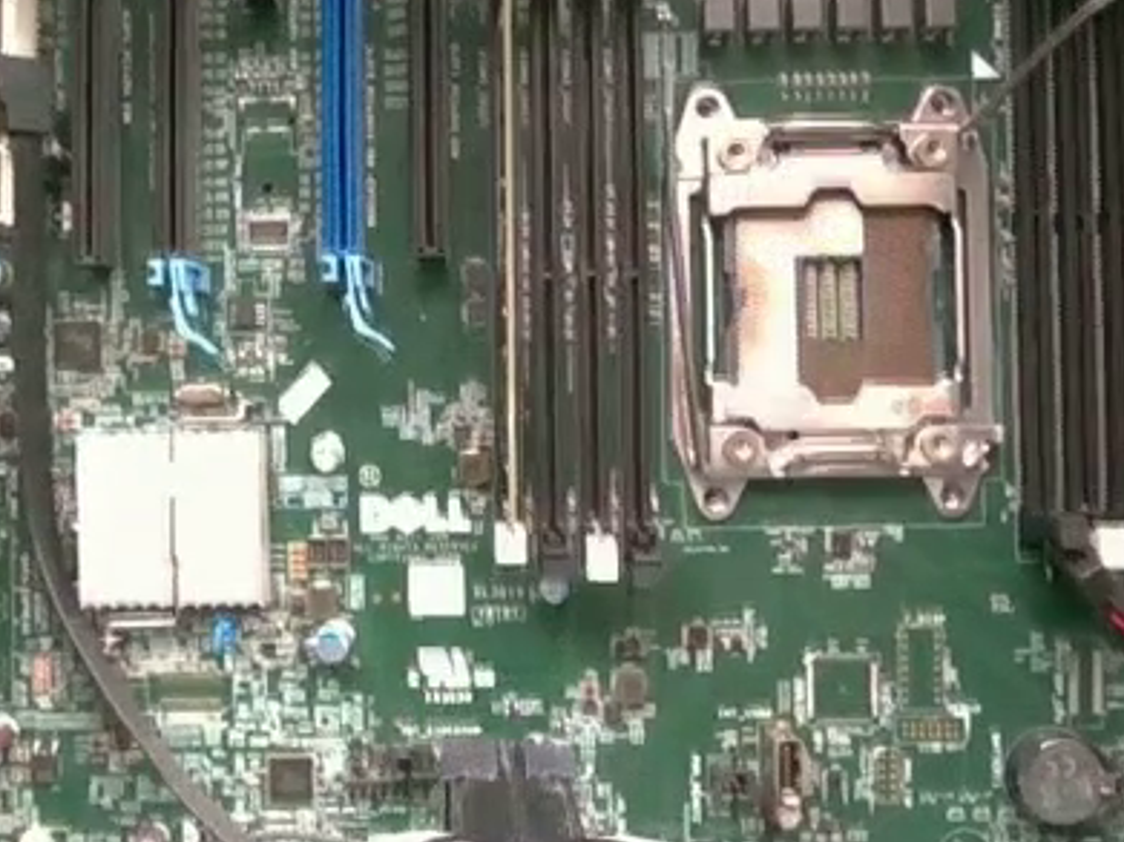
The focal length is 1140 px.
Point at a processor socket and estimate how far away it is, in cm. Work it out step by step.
Location: (829, 242)
Opposite edges: (833, 122), (833, 475)
Span in pixels = 475 − 122 = 353 px
Real span ≈ 8.4 cm
Depth = focal length × real span / span in pixels = 1140 × 8.4 / 353 = 27.1 cm
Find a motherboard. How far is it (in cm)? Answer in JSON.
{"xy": [593, 346], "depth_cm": 27.0}
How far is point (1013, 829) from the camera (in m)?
0.27
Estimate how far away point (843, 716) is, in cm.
26.9
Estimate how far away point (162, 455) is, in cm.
27.1
